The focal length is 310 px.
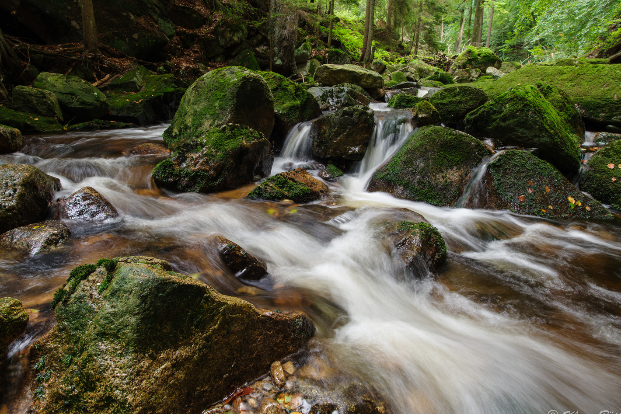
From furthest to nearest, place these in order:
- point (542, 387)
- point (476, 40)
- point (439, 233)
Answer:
point (476, 40)
point (439, 233)
point (542, 387)

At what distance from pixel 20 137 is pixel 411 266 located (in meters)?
7.60

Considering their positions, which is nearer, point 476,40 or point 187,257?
point 187,257

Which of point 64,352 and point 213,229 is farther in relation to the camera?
point 213,229

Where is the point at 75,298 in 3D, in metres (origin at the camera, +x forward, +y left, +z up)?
(1.78, 1.39, -0.54)

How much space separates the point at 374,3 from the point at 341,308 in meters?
16.6

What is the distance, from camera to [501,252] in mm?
4421

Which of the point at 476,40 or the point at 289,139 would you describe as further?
the point at 476,40

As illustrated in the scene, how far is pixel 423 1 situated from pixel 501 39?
48.9 feet

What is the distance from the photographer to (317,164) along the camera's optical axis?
756 centimetres

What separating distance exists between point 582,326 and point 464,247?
162 centimetres

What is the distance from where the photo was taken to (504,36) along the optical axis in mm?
34017

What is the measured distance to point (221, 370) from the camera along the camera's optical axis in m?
1.85

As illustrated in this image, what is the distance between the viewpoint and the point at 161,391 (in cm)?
159

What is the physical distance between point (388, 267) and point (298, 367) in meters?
1.96

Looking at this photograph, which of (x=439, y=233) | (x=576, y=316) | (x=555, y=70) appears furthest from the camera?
(x=555, y=70)

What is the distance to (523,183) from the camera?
5523 millimetres

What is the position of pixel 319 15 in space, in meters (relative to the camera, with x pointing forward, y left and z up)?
(13.72, -0.37, 8.81)

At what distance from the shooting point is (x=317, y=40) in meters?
18.3

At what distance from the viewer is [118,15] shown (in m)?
10.8

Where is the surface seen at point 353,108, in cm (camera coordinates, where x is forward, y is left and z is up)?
(735, -102, 240)

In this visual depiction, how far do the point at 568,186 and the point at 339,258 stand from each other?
454 centimetres

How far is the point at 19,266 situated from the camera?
280 cm
